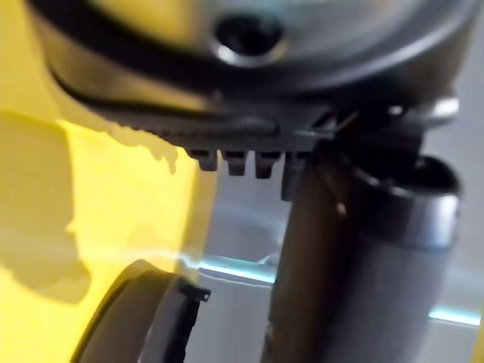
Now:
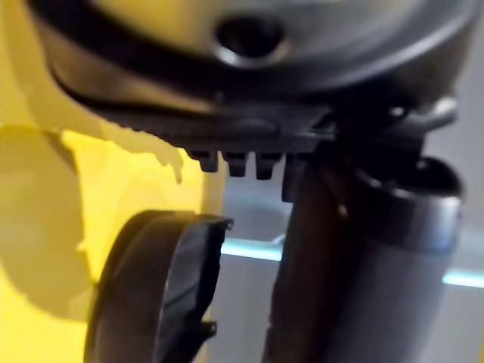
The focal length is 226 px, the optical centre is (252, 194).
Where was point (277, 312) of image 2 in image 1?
on the gripper
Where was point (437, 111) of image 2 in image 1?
on the gripper
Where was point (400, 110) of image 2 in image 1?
on the gripper
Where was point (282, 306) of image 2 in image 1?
on the gripper
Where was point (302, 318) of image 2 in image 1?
on the gripper
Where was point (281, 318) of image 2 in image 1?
on the gripper
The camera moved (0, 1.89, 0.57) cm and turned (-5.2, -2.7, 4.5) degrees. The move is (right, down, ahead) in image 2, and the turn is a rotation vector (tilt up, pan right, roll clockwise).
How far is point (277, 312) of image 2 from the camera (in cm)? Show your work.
Match in image 1: it moves with the camera, so can't triangulate
Depth ≈ 6.9 cm
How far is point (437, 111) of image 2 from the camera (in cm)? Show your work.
Match in image 1: it moves with the camera, so can't triangulate
Depth ≈ 4.8 cm
